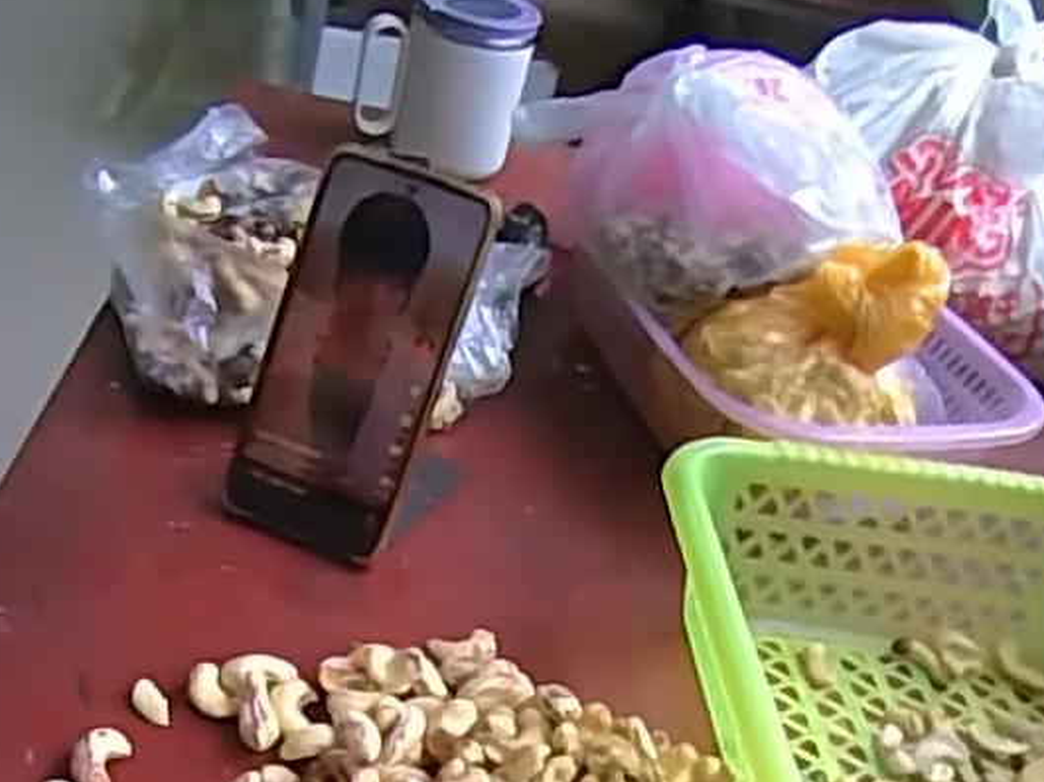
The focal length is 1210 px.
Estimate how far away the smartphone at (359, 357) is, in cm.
52.2
